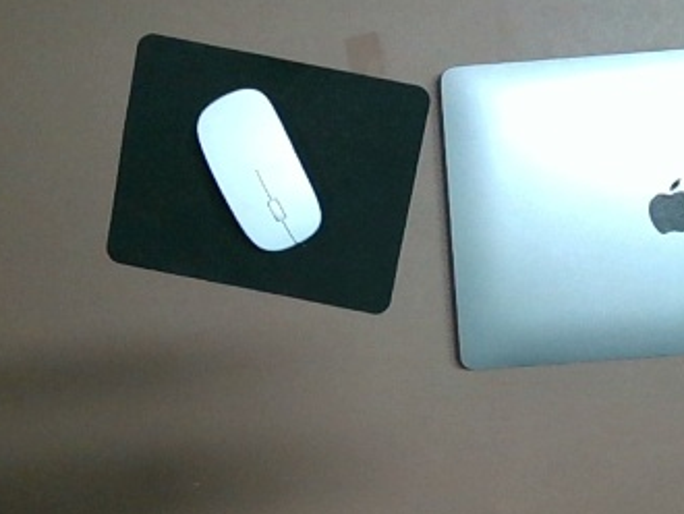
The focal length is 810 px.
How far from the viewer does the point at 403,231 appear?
1.863 feet

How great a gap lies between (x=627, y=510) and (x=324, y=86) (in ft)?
1.24

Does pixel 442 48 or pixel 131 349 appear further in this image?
pixel 131 349

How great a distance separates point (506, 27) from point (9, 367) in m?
0.43

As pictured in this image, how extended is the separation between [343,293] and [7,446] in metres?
0.28

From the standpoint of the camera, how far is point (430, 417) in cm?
57.7

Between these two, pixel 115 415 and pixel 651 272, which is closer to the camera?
pixel 651 272

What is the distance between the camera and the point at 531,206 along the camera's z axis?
1.812 ft

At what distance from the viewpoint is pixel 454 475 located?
57.8 cm

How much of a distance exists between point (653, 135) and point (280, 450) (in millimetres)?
346

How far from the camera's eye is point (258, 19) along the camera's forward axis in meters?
0.56

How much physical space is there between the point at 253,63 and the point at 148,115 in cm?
8.2

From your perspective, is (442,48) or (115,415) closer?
(442,48)

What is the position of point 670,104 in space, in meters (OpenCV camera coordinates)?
(0.225, -0.104, 0.539)

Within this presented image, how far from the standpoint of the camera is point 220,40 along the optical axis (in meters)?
0.57

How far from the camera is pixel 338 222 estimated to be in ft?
1.87

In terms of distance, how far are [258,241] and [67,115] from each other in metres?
0.16

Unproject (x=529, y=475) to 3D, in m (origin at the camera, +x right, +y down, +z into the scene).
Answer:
(0.138, 0.161, 0.573)

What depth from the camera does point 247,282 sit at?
58.0cm

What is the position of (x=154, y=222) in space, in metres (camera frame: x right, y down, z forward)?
(-0.132, -0.024, 0.582)

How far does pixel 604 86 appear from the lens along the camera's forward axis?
0.54 metres
